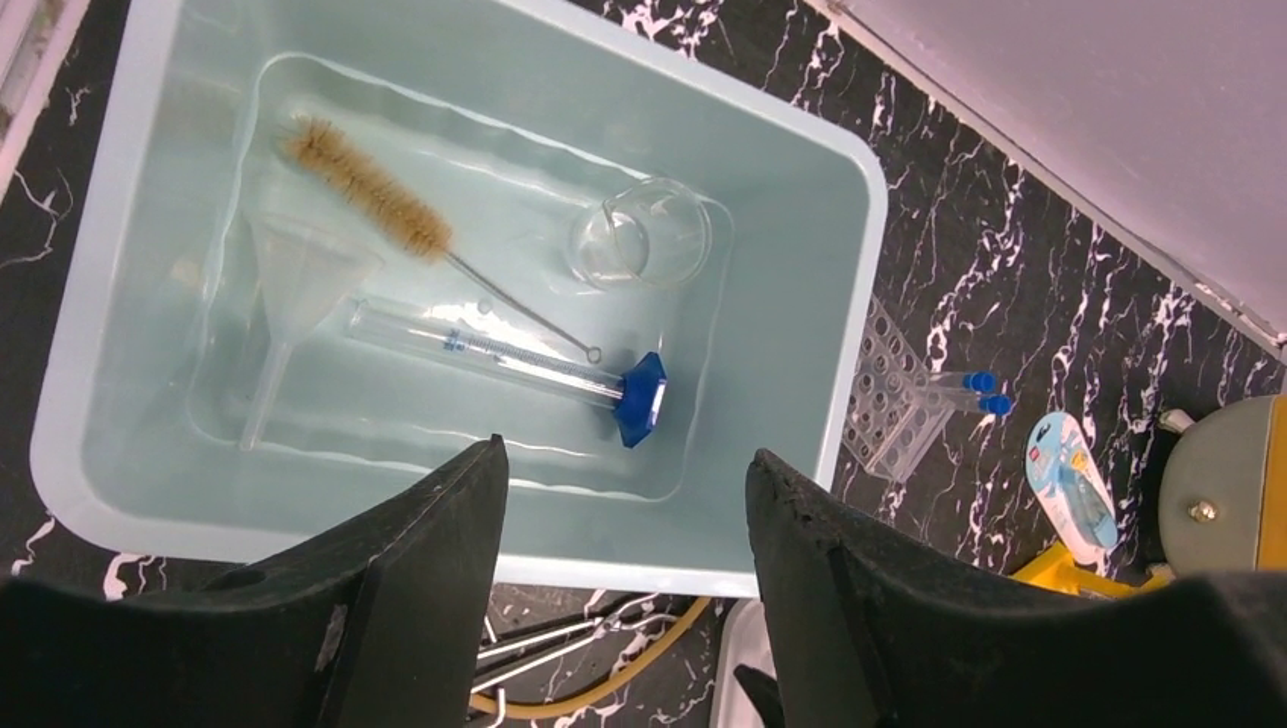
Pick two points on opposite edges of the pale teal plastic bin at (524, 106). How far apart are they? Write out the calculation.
Physical span: about 29.0 cm
Edge pixels: (75, 256), (862, 315)
Span in the image = sqrt((862 - 75)^2 + (315 - 256)^2) = 789 px
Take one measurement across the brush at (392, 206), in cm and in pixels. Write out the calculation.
Physical span: about 15.8 cm
Edge pixels: (296, 129), (541, 325)
Span in the image = sqrt((541 - 296)^2 + (325 - 129)^2) = 314 px
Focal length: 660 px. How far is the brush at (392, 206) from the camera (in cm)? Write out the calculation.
Depth = focal length * physical span / span in the image = 660 * 15.8 / 314 = 33.2 cm
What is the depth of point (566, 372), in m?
0.391
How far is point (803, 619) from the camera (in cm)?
9.6
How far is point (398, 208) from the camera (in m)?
0.338
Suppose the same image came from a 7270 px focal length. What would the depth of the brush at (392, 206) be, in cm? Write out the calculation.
Depth = focal length * physical span / span in the image = 7270 * 15.8 / 314 = 365.8 cm
